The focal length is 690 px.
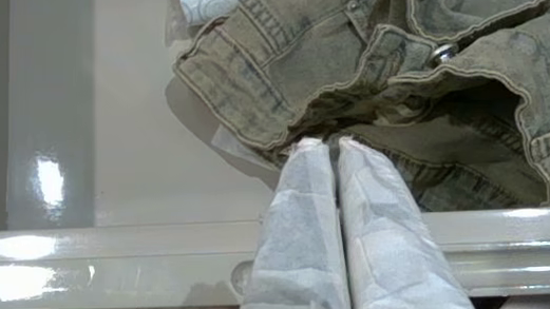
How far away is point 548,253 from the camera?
238mm

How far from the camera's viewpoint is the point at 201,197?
18.66 inches

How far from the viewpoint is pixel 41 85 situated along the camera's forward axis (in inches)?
19.68

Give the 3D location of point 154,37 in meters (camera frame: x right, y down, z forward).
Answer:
(-0.086, -0.083, 0.502)

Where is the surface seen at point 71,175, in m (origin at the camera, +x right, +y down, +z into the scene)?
(-0.143, 0.016, 0.485)

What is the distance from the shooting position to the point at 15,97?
500 mm

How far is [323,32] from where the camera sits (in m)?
0.46

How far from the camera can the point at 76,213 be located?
479 mm

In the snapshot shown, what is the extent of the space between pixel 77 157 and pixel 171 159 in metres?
0.07

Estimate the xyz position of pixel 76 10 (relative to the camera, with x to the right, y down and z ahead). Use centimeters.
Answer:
(-14.5, -10.5, 51.1)

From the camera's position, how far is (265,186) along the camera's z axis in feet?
1.54

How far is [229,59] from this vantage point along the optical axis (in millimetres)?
438

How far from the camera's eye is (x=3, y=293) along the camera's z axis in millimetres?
257
